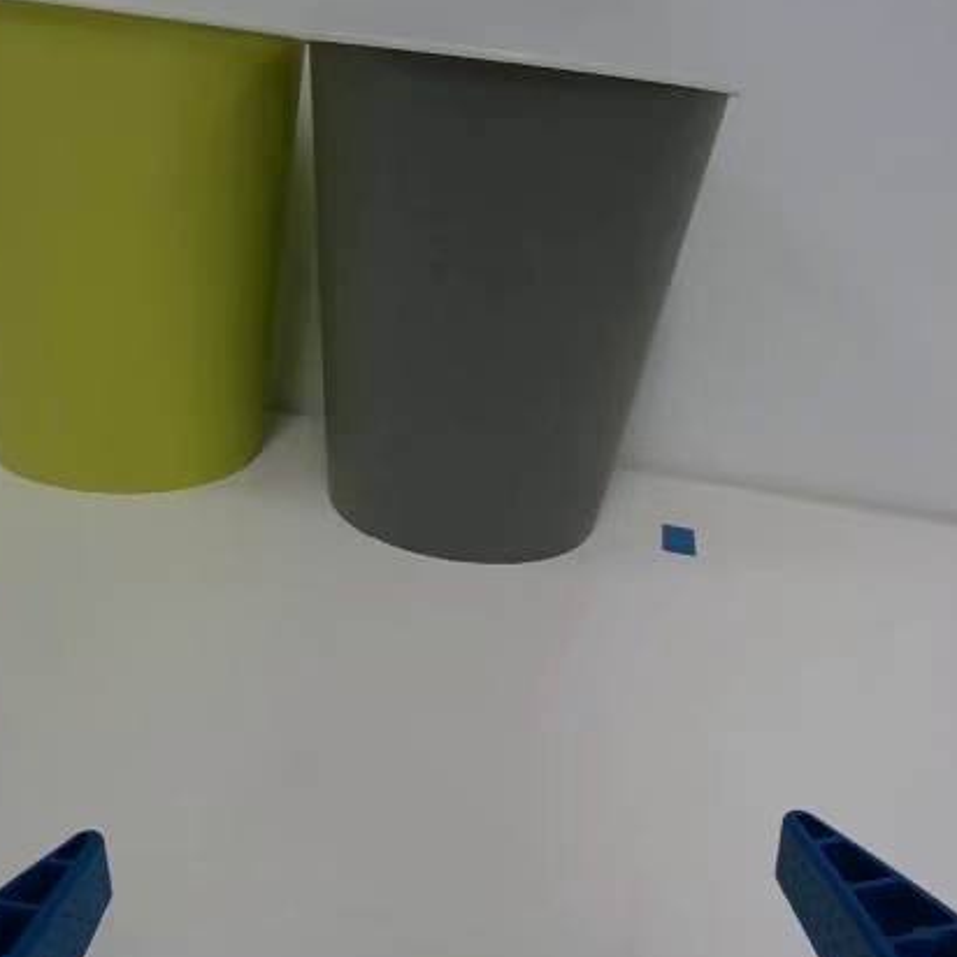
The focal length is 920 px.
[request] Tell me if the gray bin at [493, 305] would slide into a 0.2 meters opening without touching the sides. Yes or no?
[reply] yes
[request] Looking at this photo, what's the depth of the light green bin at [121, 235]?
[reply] approximately 0.440 meters
